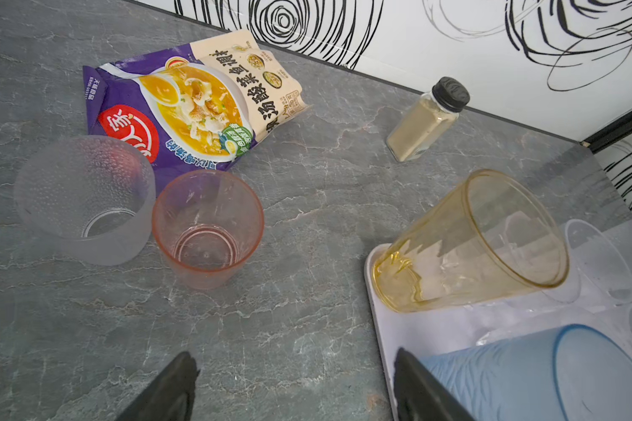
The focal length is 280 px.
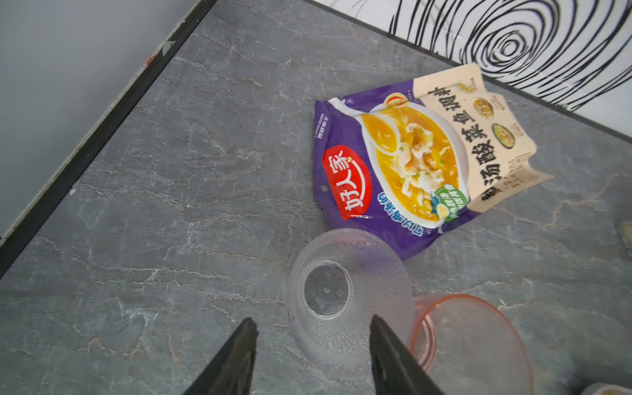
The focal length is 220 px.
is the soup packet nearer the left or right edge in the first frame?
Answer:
left
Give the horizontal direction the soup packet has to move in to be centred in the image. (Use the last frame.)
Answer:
left
